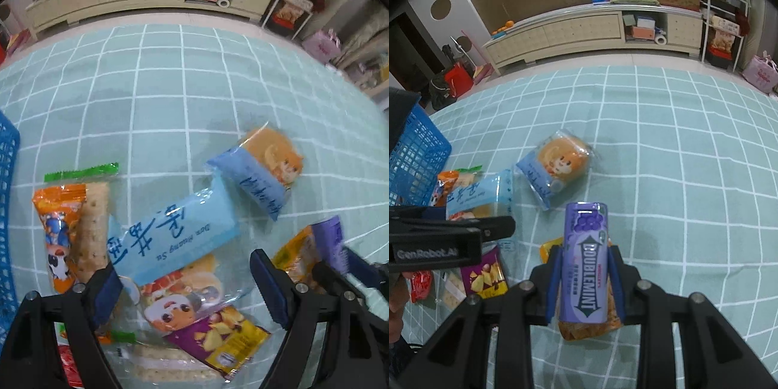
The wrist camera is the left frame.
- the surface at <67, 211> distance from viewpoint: 8.9 centimeters.
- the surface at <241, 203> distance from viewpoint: 13.9 centimeters.
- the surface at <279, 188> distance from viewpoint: 12.1 centimeters.
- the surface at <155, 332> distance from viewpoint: 11.0 centimeters.
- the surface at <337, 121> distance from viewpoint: 18.8 centimeters.
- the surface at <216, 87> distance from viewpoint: 15.5 centimeters.
